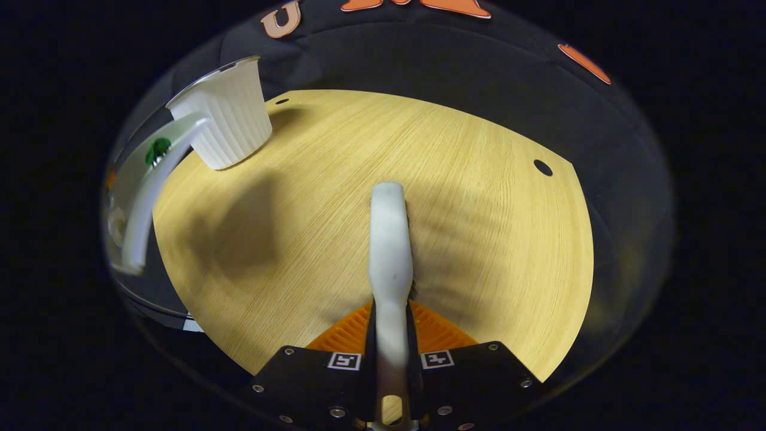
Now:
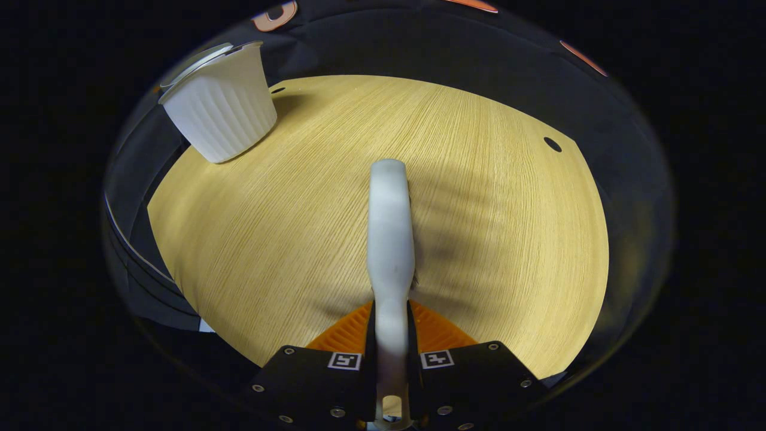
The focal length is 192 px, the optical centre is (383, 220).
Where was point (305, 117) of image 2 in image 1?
[298, 131]
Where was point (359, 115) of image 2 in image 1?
[343, 135]
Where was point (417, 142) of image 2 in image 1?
[389, 165]
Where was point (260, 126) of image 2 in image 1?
[253, 139]
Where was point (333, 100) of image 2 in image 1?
[325, 117]
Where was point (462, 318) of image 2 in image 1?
hidden
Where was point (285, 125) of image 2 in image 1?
[278, 139]
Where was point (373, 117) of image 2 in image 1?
[354, 137]
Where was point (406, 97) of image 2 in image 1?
[393, 117]
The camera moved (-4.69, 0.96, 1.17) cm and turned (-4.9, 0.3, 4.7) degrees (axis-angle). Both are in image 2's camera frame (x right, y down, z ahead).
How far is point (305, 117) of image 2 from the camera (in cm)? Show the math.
Same point in image 1: (298, 131)
Lens distortion: too large to triangulate
Depth ~ 28.2 cm
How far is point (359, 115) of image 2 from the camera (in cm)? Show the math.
Same point in image 1: (343, 135)
Lens distortion: too large to triangulate
Depth ~ 27.4 cm
